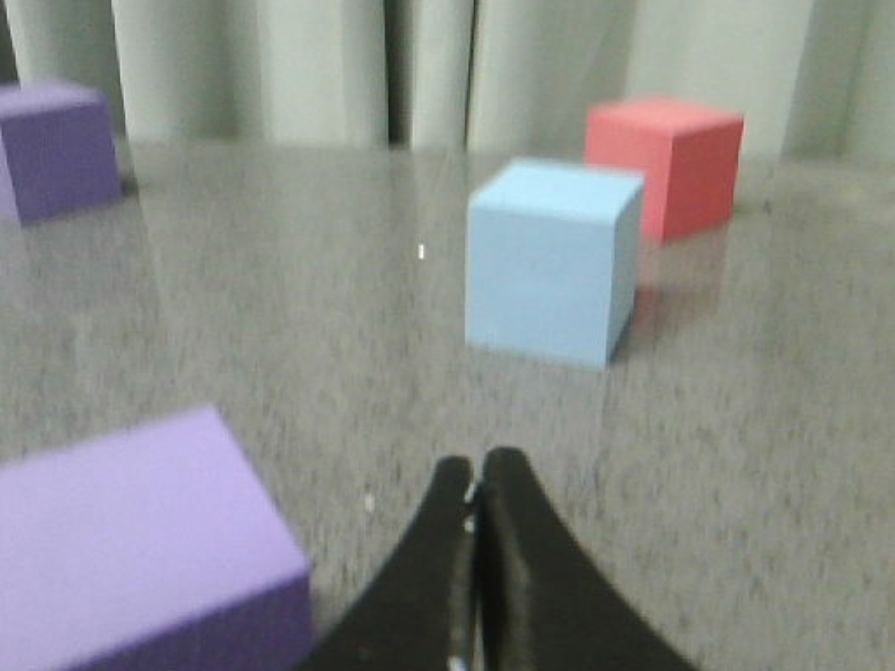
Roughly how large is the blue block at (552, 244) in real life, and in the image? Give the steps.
Real size ~ 8.6 cm
Edge pixels: (536, 354), (564, 164)
Size in pixels = sqrt((564 - 536)**2 + (354 - 164)**2) = 192 px
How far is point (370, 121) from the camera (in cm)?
62.9
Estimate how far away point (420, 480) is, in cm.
27.3
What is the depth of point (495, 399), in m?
0.318
